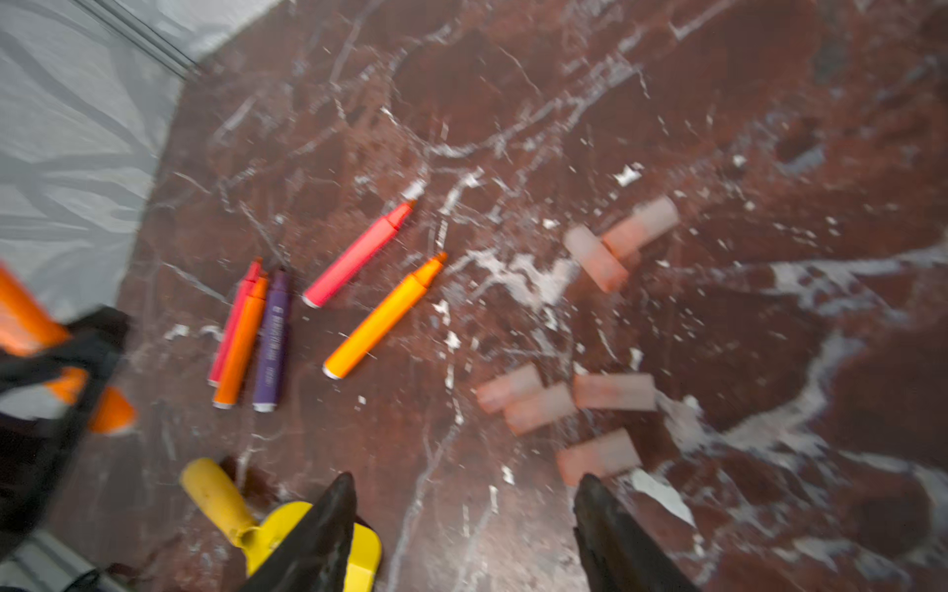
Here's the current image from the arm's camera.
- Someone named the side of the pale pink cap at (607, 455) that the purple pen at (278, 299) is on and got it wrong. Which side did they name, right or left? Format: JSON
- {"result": "right"}
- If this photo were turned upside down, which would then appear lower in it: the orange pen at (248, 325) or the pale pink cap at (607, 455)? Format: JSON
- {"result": "the orange pen"}
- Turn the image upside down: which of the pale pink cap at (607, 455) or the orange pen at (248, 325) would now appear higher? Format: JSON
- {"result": "the pale pink cap"}
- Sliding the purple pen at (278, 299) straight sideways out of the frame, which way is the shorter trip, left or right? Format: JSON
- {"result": "left"}
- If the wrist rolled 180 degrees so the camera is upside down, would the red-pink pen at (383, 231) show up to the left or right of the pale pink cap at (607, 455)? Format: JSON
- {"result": "right"}
